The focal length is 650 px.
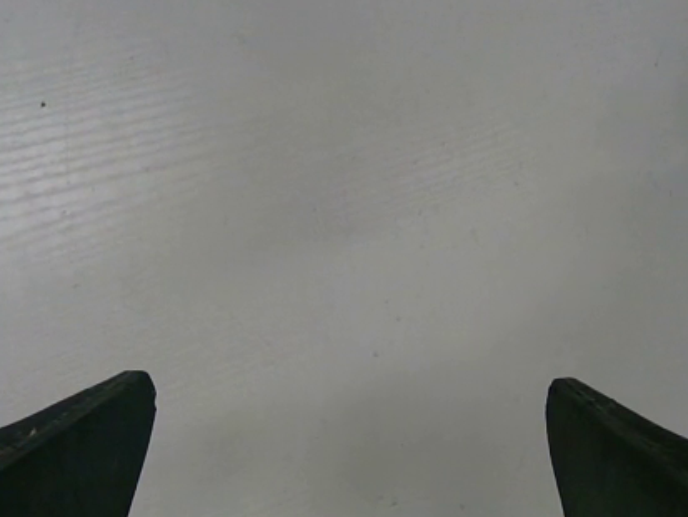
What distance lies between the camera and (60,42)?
0.286 m

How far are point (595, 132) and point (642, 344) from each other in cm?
11.4

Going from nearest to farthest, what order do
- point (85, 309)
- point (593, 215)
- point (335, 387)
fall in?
point (85, 309) < point (335, 387) < point (593, 215)

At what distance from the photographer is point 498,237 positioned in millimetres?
322

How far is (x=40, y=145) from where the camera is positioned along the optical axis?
28.2 cm

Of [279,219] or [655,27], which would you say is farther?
[655,27]

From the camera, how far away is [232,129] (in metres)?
0.299

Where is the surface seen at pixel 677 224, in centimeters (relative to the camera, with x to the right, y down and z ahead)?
(17.9, -1.8, 34.4)

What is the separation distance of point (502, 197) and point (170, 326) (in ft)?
0.556

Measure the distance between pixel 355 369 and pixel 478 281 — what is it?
0.075m

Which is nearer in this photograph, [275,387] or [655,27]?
[275,387]

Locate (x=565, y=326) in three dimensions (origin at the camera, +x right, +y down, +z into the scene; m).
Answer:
(0.114, 0.035, 0.328)

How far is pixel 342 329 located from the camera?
0.304 m

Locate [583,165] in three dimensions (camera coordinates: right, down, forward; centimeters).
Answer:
(12.3, -4.7, 33.4)

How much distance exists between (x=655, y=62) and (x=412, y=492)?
25.6 cm

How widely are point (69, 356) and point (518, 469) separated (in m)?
0.220

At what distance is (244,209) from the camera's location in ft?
0.977

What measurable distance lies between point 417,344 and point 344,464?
0.219 feet

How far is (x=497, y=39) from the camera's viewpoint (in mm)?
327

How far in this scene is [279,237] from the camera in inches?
11.82

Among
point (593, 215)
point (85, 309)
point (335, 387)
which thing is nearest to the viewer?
point (85, 309)

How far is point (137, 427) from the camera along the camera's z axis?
14.0 cm

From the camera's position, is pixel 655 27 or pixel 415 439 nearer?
pixel 415 439
